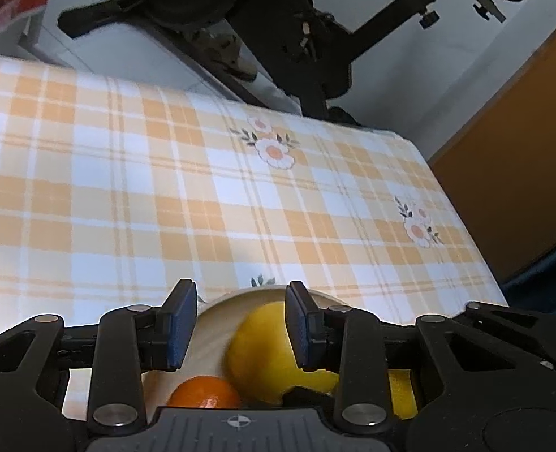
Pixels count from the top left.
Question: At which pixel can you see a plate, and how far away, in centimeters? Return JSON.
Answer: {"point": [215, 317], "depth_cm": 21}

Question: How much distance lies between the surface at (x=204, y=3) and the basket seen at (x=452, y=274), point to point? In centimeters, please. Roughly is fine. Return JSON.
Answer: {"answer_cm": null}

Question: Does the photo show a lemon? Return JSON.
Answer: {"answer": true}

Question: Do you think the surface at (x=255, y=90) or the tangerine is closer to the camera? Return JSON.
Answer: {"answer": "tangerine"}

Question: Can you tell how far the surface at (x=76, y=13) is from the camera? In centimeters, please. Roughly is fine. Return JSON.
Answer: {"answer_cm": 101}

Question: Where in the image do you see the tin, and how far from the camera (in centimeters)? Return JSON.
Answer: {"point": null, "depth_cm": null}

